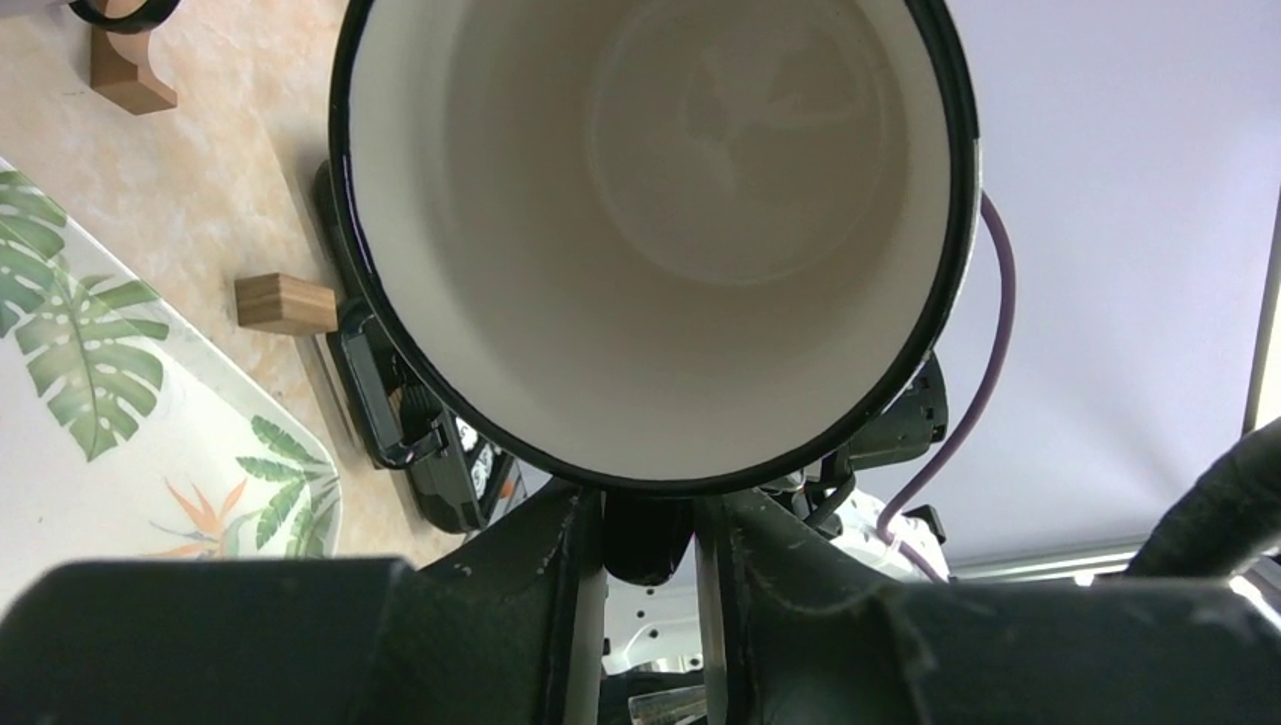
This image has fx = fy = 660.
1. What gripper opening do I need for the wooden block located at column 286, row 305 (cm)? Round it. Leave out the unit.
4
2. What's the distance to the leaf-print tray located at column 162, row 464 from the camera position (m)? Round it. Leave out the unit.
0.32
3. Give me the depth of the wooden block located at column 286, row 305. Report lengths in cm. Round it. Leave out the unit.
40
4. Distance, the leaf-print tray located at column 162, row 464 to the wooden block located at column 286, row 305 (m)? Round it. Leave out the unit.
0.12
